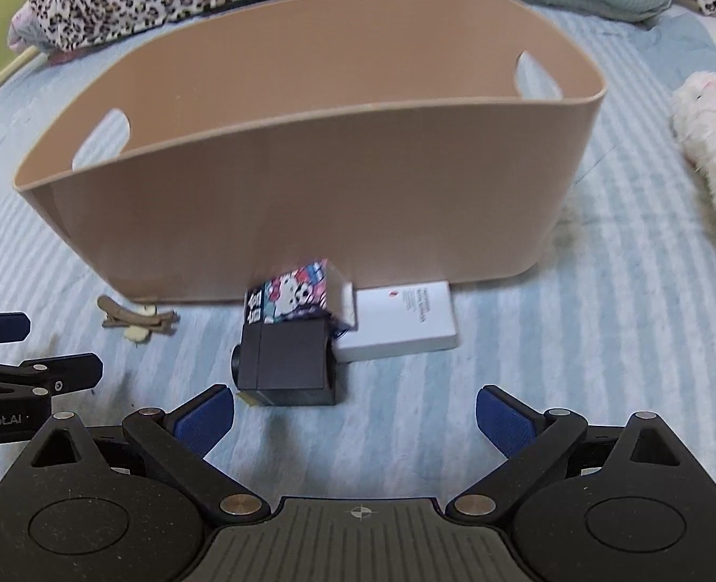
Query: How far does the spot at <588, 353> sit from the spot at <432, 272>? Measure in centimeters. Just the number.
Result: 9.3
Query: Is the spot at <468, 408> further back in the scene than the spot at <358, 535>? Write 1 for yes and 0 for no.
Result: 1
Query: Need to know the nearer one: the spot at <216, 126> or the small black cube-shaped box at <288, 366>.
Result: small black cube-shaped box at <288, 366>
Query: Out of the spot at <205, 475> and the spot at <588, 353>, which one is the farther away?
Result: spot at <588, 353>
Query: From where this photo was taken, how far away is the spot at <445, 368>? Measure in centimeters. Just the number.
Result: 18.4
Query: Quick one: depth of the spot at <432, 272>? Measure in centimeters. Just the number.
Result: 18.7
